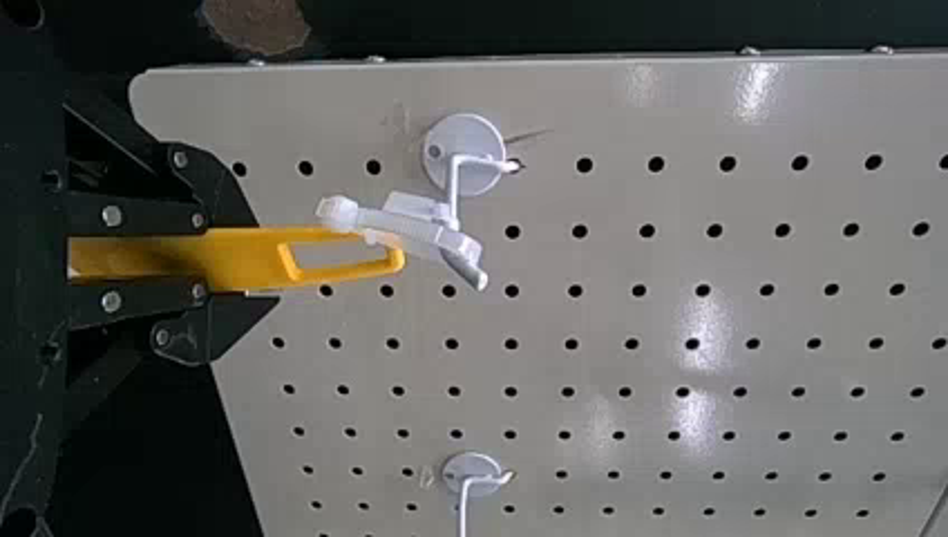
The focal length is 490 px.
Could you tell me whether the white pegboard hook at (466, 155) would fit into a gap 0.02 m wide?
No

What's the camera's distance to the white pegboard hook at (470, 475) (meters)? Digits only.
0.271

